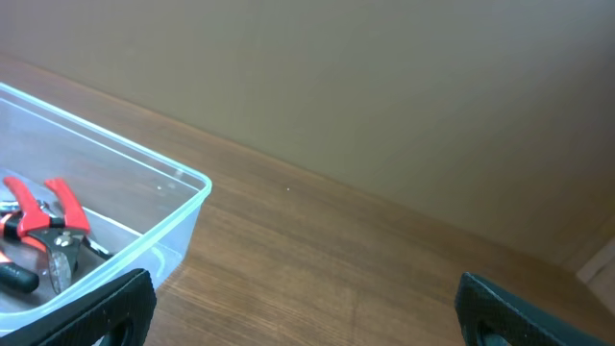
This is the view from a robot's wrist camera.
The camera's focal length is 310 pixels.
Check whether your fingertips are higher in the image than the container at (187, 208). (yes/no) No.
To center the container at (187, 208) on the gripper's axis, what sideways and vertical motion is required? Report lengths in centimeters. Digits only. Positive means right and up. (-9.4, -5.9)
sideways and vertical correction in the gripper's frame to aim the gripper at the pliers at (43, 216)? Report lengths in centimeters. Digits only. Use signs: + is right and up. (-23.5, -8.0)
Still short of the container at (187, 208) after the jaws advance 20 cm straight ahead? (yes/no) No.
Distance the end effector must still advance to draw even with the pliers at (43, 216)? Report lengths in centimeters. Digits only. 16.2
